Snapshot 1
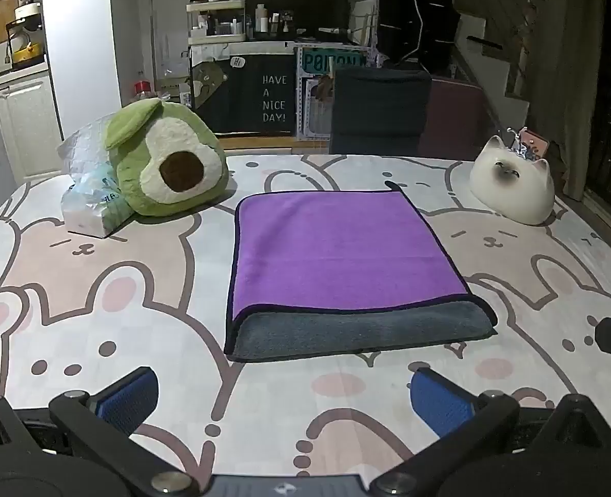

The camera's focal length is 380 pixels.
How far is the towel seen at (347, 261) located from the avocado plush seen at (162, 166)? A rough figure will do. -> 0.3m
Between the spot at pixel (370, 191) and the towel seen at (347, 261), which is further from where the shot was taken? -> The spot at pixel (370, 191)
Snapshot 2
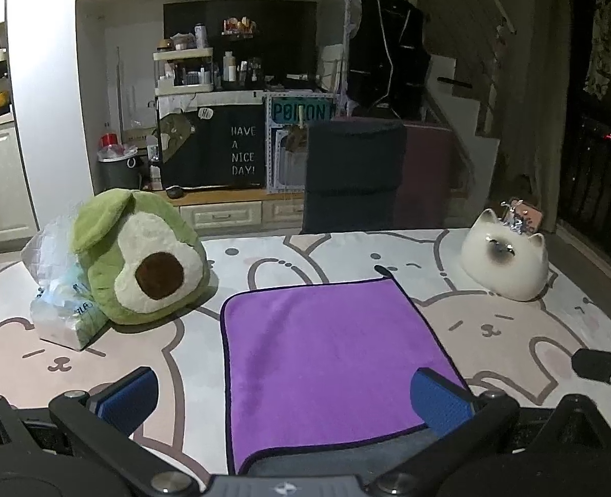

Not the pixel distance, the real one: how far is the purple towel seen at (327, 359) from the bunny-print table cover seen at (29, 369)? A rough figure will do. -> 0.4m
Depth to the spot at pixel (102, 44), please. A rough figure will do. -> 1.9m
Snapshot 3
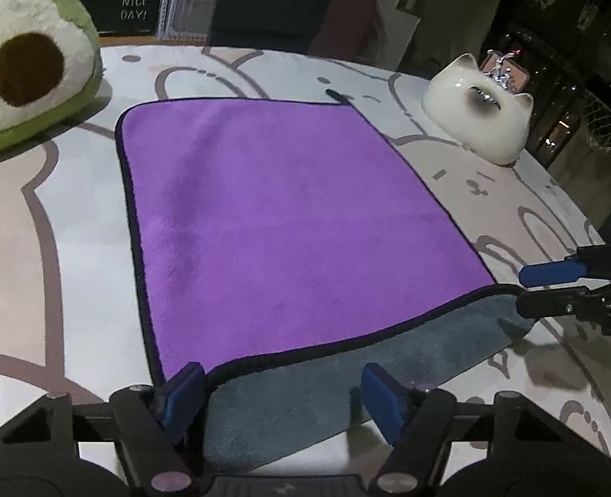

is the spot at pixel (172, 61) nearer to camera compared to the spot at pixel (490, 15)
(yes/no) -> Yes
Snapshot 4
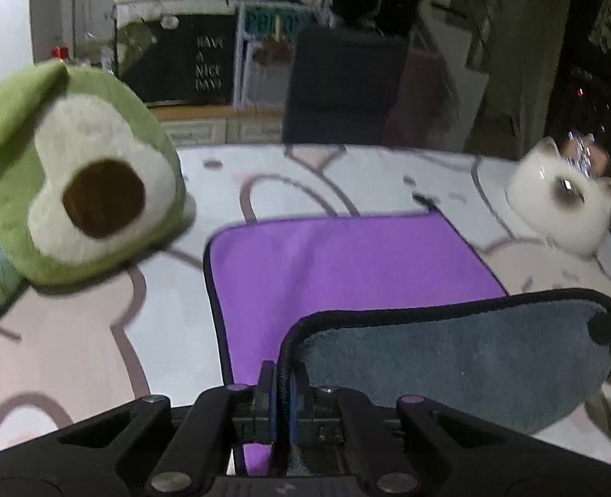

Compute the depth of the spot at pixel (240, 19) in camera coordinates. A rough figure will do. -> 1.6m
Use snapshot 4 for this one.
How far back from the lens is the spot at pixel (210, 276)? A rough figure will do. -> 0.3m
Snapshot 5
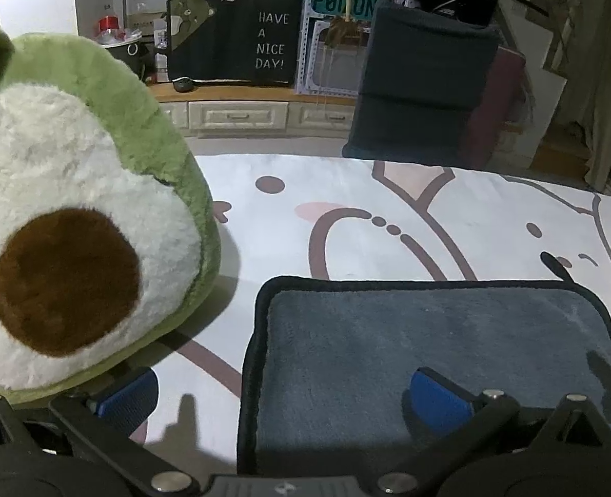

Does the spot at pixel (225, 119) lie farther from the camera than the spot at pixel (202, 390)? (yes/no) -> Yes
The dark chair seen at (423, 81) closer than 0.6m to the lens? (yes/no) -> No
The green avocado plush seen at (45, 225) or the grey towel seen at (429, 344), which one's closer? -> The green avocado plush
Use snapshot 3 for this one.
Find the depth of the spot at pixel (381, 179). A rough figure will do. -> 0.4m
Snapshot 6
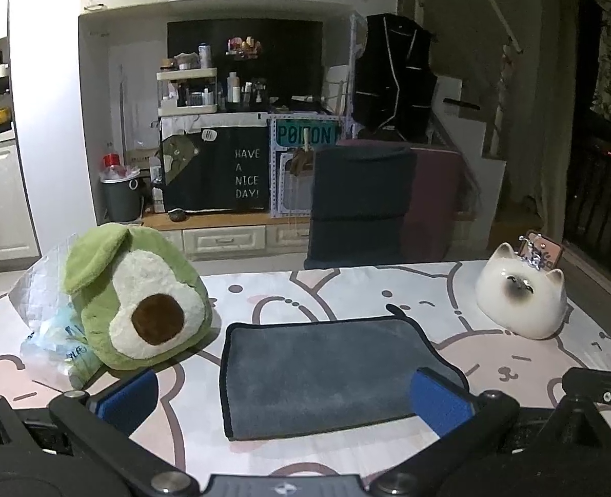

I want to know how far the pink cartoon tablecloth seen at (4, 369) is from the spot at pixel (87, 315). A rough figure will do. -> 0.2m
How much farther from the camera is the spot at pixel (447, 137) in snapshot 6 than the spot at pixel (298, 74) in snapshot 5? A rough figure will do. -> 0.5m
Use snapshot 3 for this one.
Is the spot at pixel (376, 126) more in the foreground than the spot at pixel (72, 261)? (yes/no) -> No
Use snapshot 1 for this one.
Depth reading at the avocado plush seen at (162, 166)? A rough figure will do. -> 0.5m
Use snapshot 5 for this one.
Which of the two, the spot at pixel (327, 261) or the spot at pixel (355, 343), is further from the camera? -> The spot at pixel (327, 261)
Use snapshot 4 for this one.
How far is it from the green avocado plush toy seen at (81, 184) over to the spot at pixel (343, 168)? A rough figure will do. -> 0.3m
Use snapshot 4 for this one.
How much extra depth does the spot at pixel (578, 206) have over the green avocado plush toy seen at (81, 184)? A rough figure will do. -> 0.2m
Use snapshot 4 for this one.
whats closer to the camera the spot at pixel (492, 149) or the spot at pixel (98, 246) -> The spot at pixel (98, 246)
